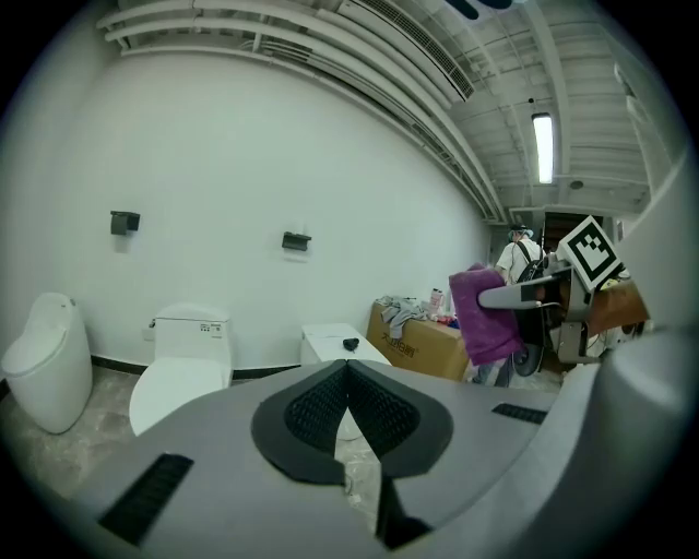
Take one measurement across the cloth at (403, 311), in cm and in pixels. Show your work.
True size ≈ 29.8 cm
Opposite edges: (383, 321), (416, 305)
Size in the image = √((416 - 383)² + (321 - 305)²) = 37 px
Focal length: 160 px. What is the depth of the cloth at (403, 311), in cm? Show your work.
Distance from the camera = focal length · true size / size in the image = 160 · 29.8 / 37 = 128.9 cm
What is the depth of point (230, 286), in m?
0.901
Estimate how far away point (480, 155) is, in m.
1.620
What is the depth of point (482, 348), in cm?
18.0
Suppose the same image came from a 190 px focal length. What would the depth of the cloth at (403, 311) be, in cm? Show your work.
Distance from the camera = focal length · true size / size in the image = 190 · 29.8 / 37 = 153.0 cm
